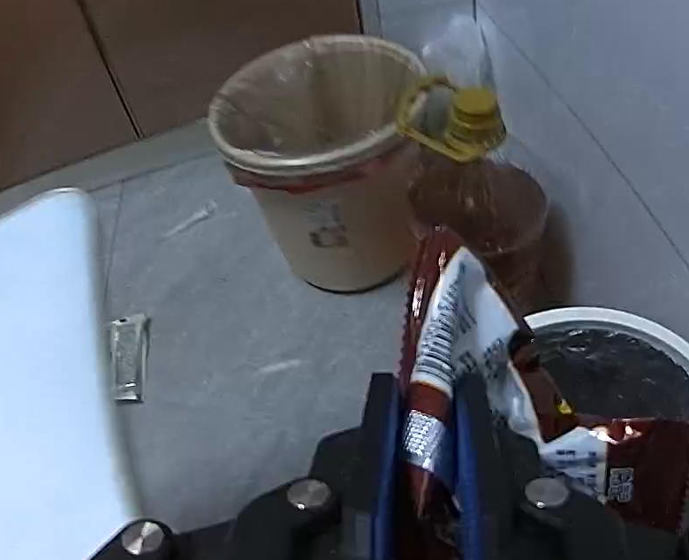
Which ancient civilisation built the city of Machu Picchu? The Inca civilisation
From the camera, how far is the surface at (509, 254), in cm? 53.0 centimetres
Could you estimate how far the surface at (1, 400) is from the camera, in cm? 21.5 centimetres
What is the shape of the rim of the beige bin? Round, like a ring
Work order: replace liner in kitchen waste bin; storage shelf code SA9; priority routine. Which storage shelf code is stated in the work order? Shelf code SA9
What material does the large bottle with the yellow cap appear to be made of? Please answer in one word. Plastic
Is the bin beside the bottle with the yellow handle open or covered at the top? The bin is open at the top.
